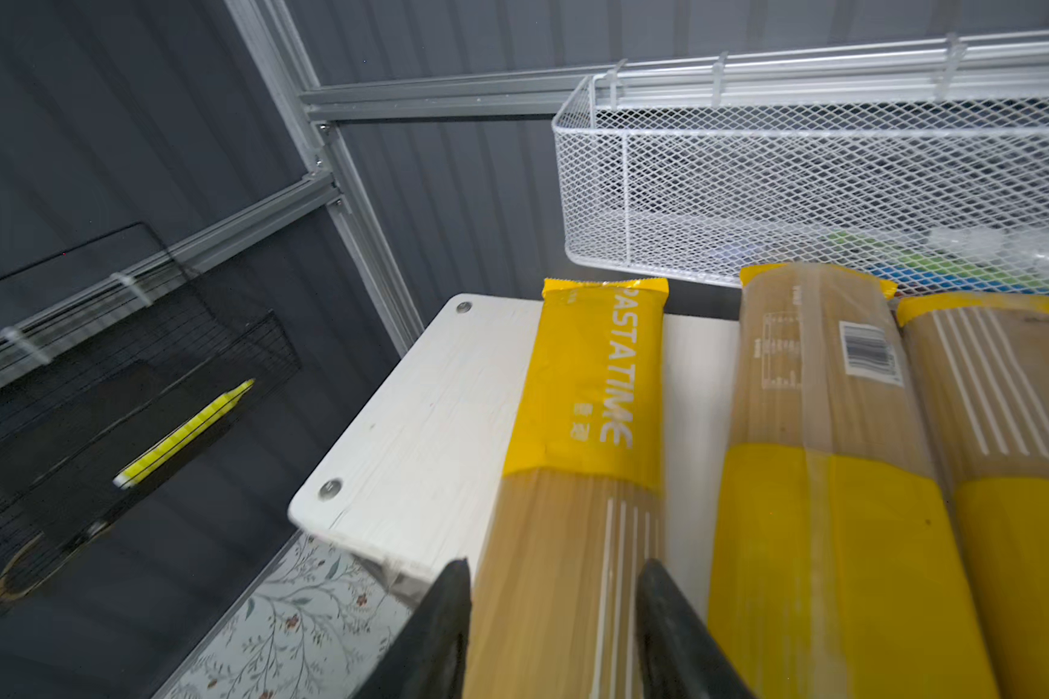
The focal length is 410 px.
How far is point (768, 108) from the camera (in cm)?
31.2
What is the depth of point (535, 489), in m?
0.184
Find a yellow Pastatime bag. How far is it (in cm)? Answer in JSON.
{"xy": [572, 537], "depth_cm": 16.7}
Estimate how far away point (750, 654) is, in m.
0.136
